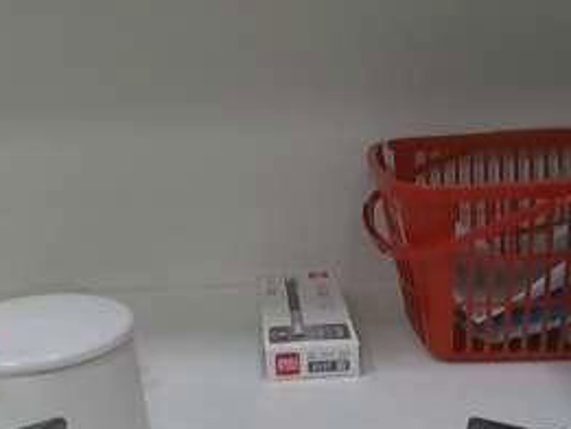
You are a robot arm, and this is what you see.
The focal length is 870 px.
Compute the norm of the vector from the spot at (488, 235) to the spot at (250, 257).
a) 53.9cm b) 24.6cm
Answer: b
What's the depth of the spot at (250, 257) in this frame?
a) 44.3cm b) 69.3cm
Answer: b
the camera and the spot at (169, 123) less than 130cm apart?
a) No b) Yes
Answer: b
